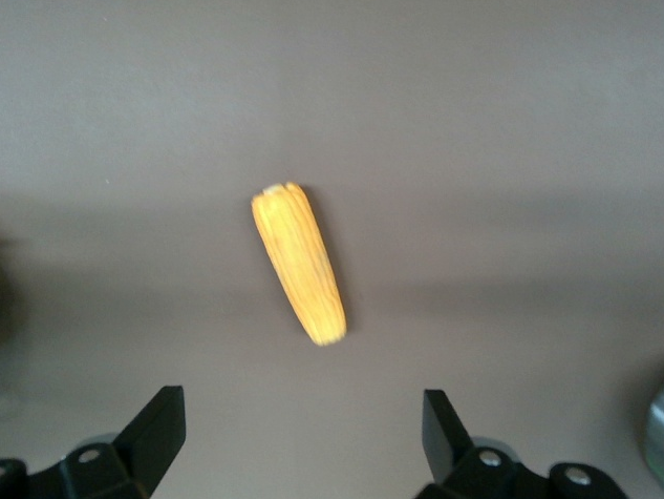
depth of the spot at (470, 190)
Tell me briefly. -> Estimated at 37.1 cm.
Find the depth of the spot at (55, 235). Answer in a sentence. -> It's about 42.8 cm away.
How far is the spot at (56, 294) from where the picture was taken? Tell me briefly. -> Approximately 44.6 cm.
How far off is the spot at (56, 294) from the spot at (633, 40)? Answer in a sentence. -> I'd say 60.4 cm.
